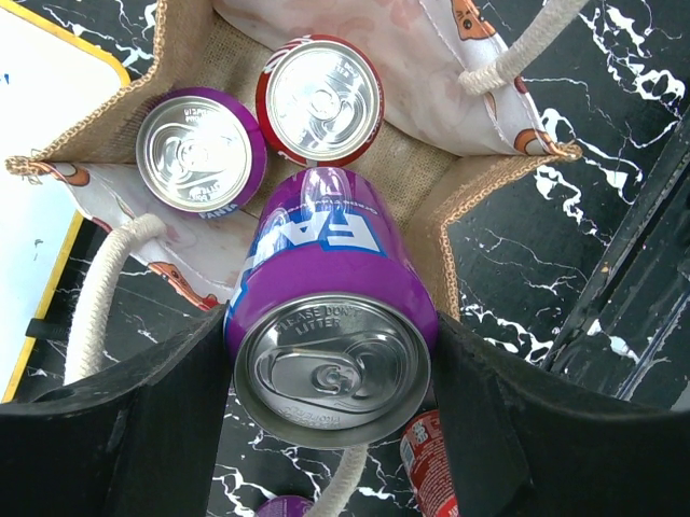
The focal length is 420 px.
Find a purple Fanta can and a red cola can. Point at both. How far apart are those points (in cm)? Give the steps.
Purple Fanta can: pixel (331, 325), depth ≈ 10.8 cm
Red cola can: pixel (423, 449), depth ≈ 32.6 cm
Gap in the image plane ≈ 14.6 cm
Depth gap = 32.6 - 10.8 = 21.8 cm
Total distance = √(gap in the image plane² + depth gap²) = √(14.6² + 21.8²) = 26.2 cm
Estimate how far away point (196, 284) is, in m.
0.190
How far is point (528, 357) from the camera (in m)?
0.369
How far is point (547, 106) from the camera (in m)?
0.324
